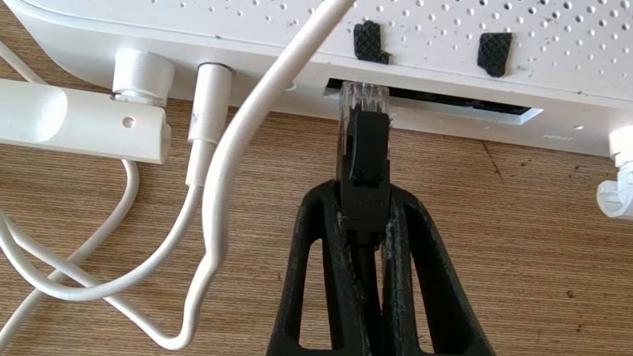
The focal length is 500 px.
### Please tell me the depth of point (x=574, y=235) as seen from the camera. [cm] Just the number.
16.1

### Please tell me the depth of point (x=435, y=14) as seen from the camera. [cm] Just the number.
12.8

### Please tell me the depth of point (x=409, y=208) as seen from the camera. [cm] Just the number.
11.6

